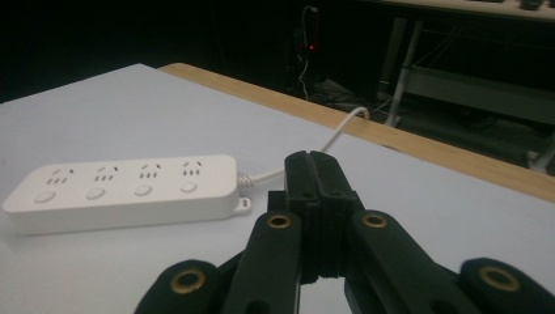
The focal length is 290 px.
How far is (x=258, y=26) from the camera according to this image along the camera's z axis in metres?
1.683

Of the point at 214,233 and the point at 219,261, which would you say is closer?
the point at 219,261

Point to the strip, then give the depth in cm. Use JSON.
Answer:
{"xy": [123, 190], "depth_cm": 26.8}

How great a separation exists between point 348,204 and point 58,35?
91.8 cm

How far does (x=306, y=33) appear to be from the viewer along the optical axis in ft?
6.666

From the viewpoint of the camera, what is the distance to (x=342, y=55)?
200.5 centimetres

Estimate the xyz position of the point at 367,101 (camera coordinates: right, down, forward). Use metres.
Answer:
(0.639, -0.393, 2.019)

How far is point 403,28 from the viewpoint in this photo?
1.676 m

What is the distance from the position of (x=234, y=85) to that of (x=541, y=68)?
175.1 centimetres

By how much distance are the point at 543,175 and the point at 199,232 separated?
45.7 centimetres

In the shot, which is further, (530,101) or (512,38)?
(512,38)

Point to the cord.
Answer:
[338, 132]

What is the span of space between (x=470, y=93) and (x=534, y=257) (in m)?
1.520

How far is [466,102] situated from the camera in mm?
1520

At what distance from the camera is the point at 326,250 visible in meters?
0.077

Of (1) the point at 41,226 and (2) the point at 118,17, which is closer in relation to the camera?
(1) the point at 41,226

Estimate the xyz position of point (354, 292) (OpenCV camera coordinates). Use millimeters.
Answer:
(19, 34, 71)

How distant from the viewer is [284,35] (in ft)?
5.494

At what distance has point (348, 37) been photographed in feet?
6.290
